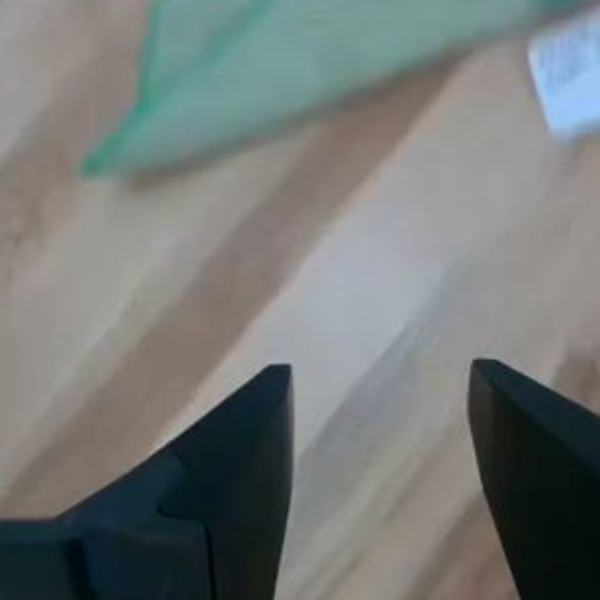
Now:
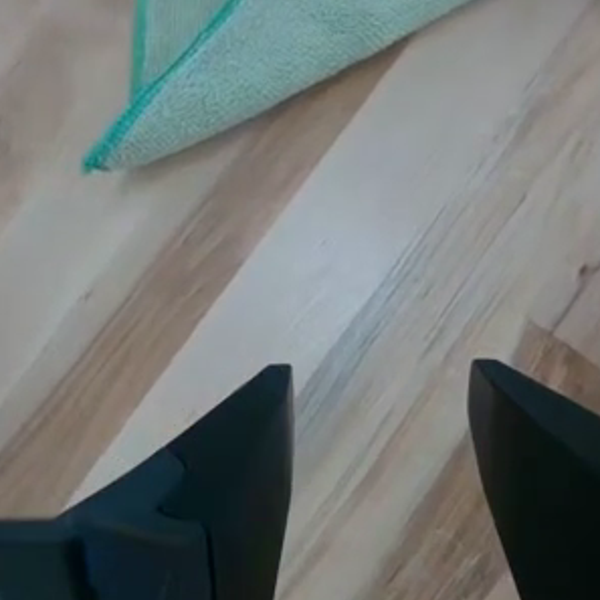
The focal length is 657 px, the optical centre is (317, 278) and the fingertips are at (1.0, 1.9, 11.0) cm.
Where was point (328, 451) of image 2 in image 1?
[366, 466]
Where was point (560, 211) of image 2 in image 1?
out of view
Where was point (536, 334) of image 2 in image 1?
[578, 361]
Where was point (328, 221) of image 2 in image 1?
[374, 242]
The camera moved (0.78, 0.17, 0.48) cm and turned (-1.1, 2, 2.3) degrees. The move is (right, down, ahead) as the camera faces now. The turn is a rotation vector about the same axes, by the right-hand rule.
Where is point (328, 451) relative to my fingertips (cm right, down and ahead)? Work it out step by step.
In image 1: (366, 466)
Lens distortion: small
With the camera's turn undone = (366, 466) rotated by (1.1, -2, -2.3) degrees = (350, 450)
Shift in x = 350 - 328 = 22 px
Pixels from centre = 350 - 317 = 33 px
Depth = (focal length · move right - pixels from centre · move ahead) / shift = (657 · 0.78 - 33 · 0.48) / 22 = (512.46 - 15.84) / 22 = 496.62 / 22 = 22.6 cm
Right of the camera = (x - centre x) · depth / focal length = (328 - 317) · 22.6 / 657 = 0.4 cm
Down from the camera = (y - centre y) · depth / focal length = (451 - 278) · 22.6 / 657 = 6.0 cm
From the fingertips = (right, down, depth) - fingertips = (0.4, 6.0, 22.6) - (1.0, 1.9, 11.0) = (-0.6, 4.1, 11.6) cm
Between the fingers? no
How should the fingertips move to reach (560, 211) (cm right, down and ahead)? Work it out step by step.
In image 1: out of view, so can't triangulate
Depth ≈ 21.9 cm
Right of the camera = (x - centre x) · depth / focal length = (560 - 317) · 21.9 / 657 = 8.1 cm
Down from the camera = (y - centre y) · depth / focal length = (211 - 278) · 21.9 / 657 = -2.2 cm
From the fingertips = (right, down, depth) - fingertips = (8.1, -2.2, 21.9) - (1.0, 1.9, 11.0) = (7.1, -4.1, 10.9) cm
Between the fingers? no
